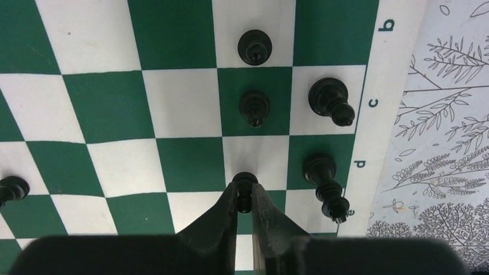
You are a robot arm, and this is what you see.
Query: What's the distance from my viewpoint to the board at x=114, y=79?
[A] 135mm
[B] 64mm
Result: [A]
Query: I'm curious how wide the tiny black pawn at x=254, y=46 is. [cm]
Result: 1.5cm
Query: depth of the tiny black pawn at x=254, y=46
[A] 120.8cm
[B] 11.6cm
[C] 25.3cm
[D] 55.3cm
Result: [B]
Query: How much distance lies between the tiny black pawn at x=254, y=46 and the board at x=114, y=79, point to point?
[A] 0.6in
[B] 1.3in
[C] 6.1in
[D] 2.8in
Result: [D]
